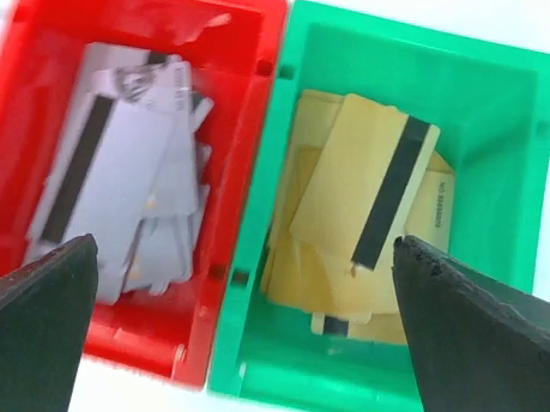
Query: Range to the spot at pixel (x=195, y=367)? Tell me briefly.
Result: 23 centimeters, roughly.
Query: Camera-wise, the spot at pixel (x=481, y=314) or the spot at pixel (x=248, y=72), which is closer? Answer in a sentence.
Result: I'd say the spot at pixel (x=481, y=314).
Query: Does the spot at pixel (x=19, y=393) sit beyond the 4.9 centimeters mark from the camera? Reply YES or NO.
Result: YES
